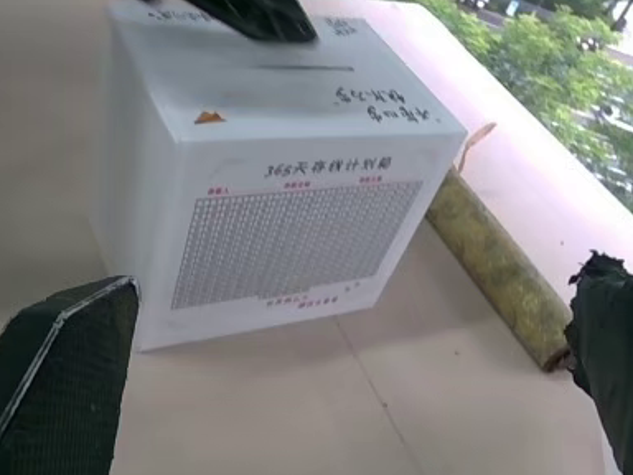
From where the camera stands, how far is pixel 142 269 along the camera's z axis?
0.333 metres

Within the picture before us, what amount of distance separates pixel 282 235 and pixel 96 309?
0.270m

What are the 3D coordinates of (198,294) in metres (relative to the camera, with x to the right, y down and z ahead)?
(-0.065, 0.031, 0.357)

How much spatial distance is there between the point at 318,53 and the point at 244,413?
205 millimetres

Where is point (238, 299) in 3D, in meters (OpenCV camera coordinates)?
(-0.045, 0.035, 0.372)

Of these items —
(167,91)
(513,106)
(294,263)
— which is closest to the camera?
(167,91)

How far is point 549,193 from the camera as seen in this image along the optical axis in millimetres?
633

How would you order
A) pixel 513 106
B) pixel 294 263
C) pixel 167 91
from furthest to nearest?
pixel 513 106, pixel 294 263, pixel 167 91

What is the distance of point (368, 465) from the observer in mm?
346

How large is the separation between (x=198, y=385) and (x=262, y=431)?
0.042 meters

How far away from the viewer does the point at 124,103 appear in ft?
1.065

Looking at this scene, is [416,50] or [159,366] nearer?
[159,366]

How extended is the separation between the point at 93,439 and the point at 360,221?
0.300 metres

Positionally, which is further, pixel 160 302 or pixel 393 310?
pixel 393 310

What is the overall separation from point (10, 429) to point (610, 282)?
7.9 cm

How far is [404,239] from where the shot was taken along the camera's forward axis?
0.408 meters

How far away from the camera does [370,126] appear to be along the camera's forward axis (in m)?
0.337

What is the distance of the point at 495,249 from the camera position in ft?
1.575

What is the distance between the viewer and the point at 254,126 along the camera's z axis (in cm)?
30.2

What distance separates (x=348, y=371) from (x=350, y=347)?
0.020 m

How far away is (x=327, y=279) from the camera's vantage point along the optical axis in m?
0.396

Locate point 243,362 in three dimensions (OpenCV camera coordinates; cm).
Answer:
(-4.2, 7.0, 36.8)

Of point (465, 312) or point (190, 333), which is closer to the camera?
point (190, 333)
